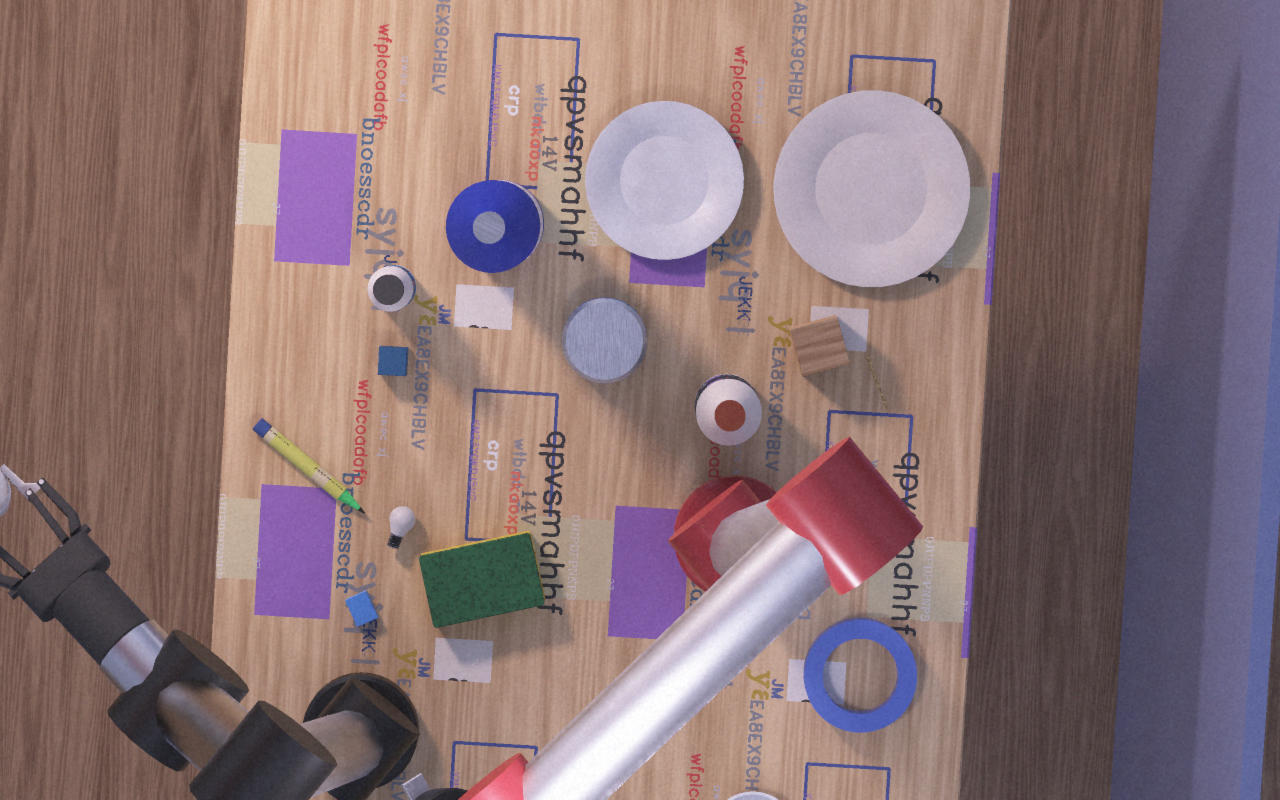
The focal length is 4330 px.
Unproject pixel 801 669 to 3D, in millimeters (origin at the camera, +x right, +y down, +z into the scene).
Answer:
(163, 271, 4358)

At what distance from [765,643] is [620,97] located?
0.779m

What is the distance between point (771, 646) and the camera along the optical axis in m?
4.356

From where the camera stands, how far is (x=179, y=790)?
17.369ft

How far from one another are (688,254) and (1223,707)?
707 mm

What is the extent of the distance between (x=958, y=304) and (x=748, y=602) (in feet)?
2.296

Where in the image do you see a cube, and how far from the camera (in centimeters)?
(393, 360), 431.4 centimeters

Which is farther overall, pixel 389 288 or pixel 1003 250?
pixel 1003 250

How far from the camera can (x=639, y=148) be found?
4.326m

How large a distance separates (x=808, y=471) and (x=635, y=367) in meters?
0.608

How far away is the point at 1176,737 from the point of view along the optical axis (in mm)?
4706

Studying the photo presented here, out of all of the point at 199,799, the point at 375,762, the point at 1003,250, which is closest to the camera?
the point at 199,799

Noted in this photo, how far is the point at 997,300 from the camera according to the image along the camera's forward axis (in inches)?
207.14

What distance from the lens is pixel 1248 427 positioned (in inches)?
169.30

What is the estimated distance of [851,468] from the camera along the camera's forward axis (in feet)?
12.152

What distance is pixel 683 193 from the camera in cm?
432.9

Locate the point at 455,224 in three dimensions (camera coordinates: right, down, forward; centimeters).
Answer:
(-17.4, -16.6, 408.3)

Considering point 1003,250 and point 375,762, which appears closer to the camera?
point 375,762
